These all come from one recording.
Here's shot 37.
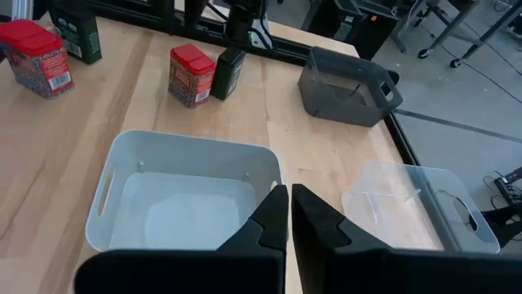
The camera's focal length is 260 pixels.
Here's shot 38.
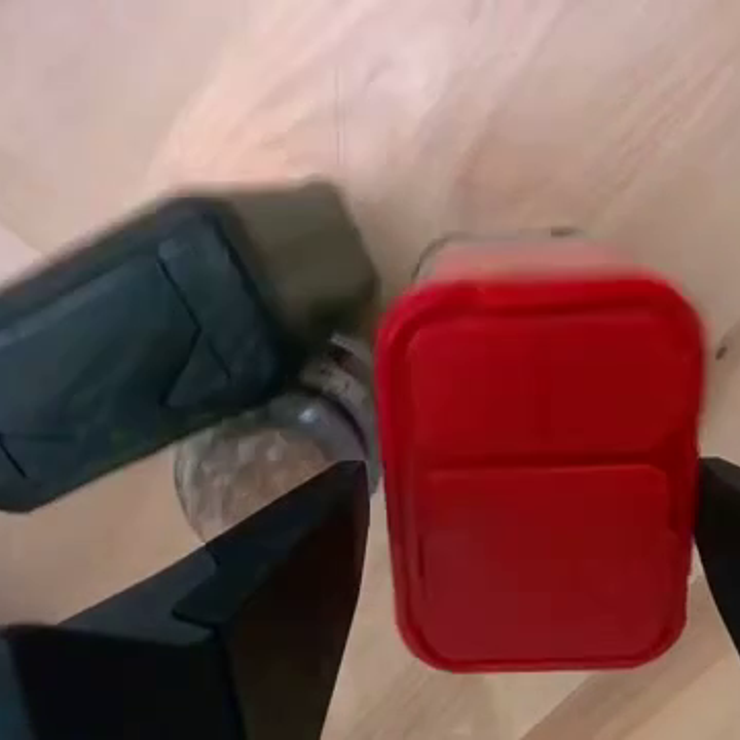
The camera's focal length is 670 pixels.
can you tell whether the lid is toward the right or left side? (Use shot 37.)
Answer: left
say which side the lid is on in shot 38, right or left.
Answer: right
